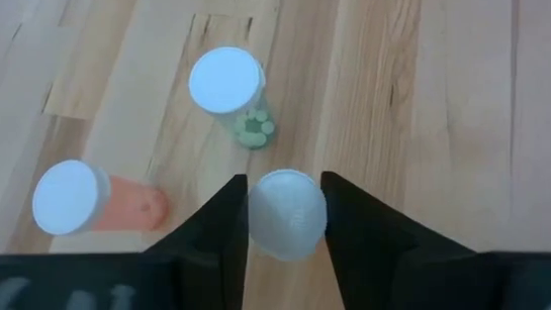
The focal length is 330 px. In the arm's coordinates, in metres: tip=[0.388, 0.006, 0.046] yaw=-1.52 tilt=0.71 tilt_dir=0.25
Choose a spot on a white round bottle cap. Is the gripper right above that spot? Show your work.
White round bottle cap: pixel (287, 211)
Where the gripper would land: (283, 188)
Offset right in the image ≈ 0.002 m
Offset up in the image ≈ -0.008 m
Image right, in the arm's axes = (cos(yaw), sin(yaw)) = (cos(-1.52), sin(-1.52)) = (0.051, -0.999)
Image up, in the arm's axes = (-sin(yaw), cos(yaw)) = (0.999, 0.051)
Move = offset right * image right + offset up * image up = 0.002 * (0.051, -0.999) + (-0.008) * (0.999, 0.051) = (-0.008, -0.002) m
Target = tip + move = (0.388, 0.006) + (-0.008, -0.002) = (0.380, 0.004) m
Length of the move = sqrt((-0.008)^2 + (-0.002)^2) = 0.008 m
Lined up (within 0.02 m)? 0.008 < 0.02, so yes
